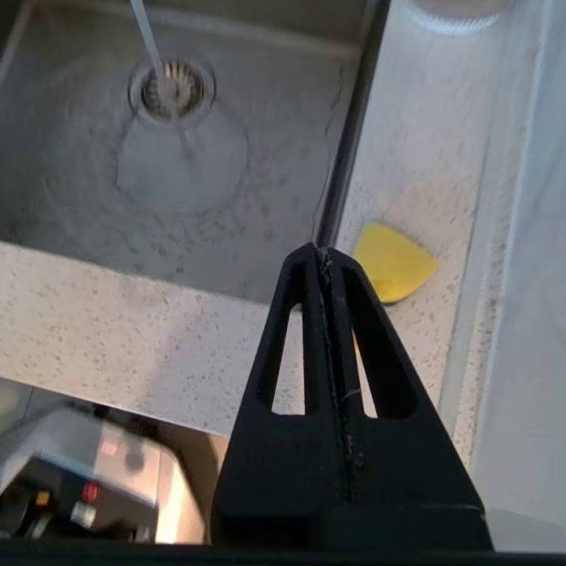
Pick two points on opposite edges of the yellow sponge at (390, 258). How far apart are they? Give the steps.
Real size ≈ 6.4 cm
Endpoints: (364, 226), (415, 289)
Size in pixels = √((415 − 364)² + (289 − 226)²) = 81 px
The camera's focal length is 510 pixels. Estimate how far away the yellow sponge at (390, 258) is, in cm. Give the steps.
Depth = focal length × real size / size in pixels = 510 × 6.4 / 81 = 40.3 cm
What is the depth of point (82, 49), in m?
0.69
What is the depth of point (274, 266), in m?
0.61
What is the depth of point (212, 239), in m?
0.62
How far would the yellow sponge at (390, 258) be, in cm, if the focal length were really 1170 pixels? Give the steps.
Depth = focal length × real size / size in pixels = 1170 × 6.4 / 81 = 92.4 cm
